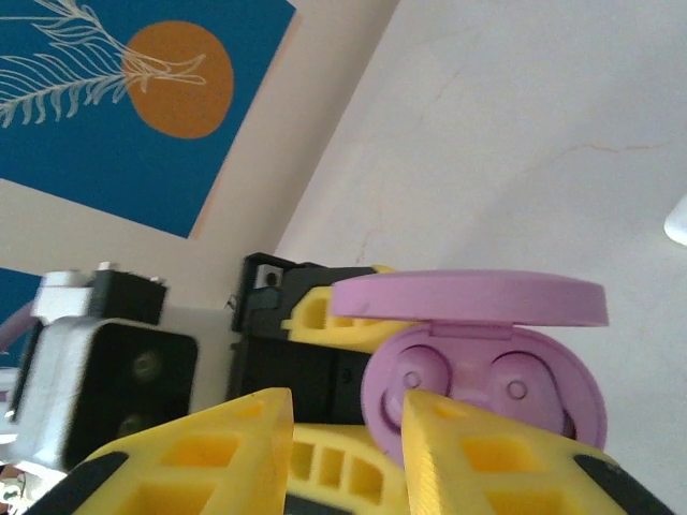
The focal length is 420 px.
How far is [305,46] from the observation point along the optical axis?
2.278ft

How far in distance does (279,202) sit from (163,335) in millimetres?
666

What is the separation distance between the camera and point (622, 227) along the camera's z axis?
0.364m

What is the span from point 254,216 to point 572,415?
71.1cm

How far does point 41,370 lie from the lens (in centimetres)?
11.3

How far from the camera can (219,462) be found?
7.2 centimetres

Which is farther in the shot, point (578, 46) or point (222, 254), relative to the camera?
point (222, 254)

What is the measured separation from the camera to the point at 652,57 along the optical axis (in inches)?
15.24

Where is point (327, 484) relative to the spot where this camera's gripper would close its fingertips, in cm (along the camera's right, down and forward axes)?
(-0.5, 3.2, 2.8)

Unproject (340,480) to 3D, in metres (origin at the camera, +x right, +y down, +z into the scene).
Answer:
(0.000, 0.064, 0.121)

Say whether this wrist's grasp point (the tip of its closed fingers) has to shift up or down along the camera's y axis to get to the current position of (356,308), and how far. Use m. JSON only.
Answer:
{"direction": "up", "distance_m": 0.023}

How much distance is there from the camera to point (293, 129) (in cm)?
74.0

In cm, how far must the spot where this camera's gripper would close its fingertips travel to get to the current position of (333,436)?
3.6

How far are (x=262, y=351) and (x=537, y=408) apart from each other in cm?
10.0

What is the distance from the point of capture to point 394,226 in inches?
21.93

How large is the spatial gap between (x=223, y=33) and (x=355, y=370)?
0.609m

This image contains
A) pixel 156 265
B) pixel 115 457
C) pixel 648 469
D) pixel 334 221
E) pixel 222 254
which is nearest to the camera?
pixel 115 457

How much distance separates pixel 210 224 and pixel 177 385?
624 mm

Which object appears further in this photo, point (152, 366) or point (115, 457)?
point (152, 366)

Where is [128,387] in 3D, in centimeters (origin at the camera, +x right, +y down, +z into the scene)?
(-6.1, 3.7, 12.0)

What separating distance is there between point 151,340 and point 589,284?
4.58 inches

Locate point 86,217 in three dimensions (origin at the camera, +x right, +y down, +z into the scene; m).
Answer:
(-0.376, -0.059, 0.616)

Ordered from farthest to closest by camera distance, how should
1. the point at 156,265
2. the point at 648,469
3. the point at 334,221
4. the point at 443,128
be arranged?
the point at 156,265 → the point at 334,221 → the point at 443,128 → the point at 648,469

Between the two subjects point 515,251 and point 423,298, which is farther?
point 515,251

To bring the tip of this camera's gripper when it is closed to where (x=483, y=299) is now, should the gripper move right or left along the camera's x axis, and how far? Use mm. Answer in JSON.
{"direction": "right", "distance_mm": 24}

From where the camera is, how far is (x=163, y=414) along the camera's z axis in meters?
0.129

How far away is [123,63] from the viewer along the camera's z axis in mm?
568
